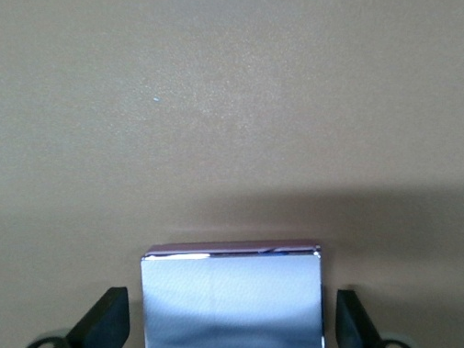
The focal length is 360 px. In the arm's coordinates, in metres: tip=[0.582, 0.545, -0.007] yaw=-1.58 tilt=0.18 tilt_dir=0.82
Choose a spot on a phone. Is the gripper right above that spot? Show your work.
Phone: at (232, 316)
Where the gripper would land: (236, 298)
Error right in the image: about 0.003 m
Error up in the image: about 0.000 m
Image right, in the arm's axes = (cos(yaw), sin(yaw)) = (cos(-1.58), sin(-1.58)) = (-0.009, -1.000)
Image up, in the arm's axes = (-sin(yaw), cos(yaw)) = (1.000, -0.009)
Move = error right * image right + error up * image up = 0.003 * (-0.009, -1.000) + 0.000 * (1.000, -0.009) = (0.000, -0.003) m
Goal = tip + move = (0.582, 0.545) + (0.000, -0.003) = (0.582, 0.542) m
Distance to move = sqrt(0.000^2 + (-0.003)^2) = 0.003 m
Lined up (within 0.02 m)? 0.003 < 0.02, so yes
